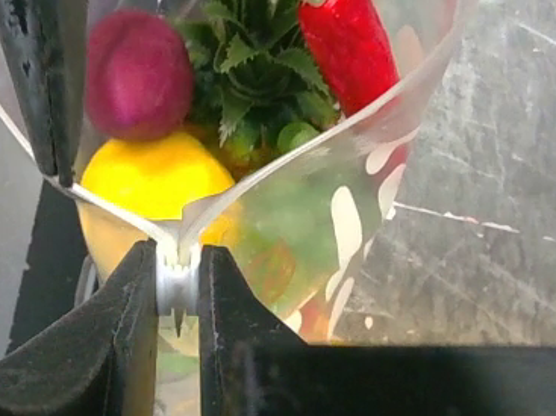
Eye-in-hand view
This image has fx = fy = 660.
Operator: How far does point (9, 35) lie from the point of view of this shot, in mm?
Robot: 84 millimetres
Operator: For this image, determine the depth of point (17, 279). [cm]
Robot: 47.5 centimetres
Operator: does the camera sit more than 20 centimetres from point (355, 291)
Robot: Yes
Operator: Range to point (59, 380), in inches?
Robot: 2.8 inches
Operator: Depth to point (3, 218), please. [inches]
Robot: 18.7 inches
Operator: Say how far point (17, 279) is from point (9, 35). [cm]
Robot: 42.8 centimetres
